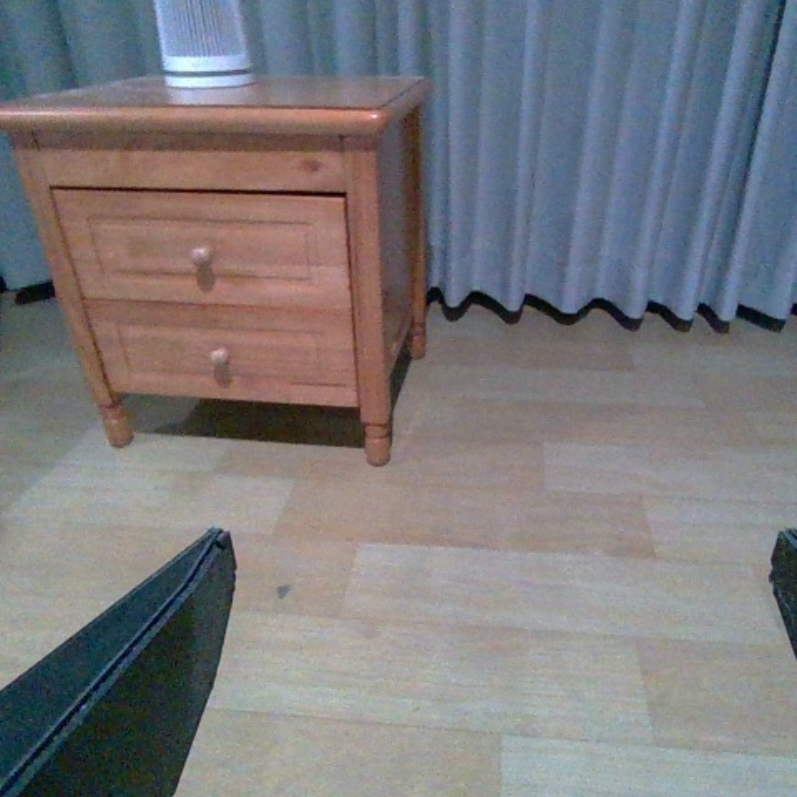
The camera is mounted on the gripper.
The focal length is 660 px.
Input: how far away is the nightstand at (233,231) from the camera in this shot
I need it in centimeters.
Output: 80.3 cm
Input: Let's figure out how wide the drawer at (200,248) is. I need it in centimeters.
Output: 13.7 cm
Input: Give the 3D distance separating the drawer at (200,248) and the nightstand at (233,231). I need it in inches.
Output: 2.0 in
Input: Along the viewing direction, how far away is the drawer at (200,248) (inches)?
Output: 32.1 in
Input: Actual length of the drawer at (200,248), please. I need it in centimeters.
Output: 35.6 cm
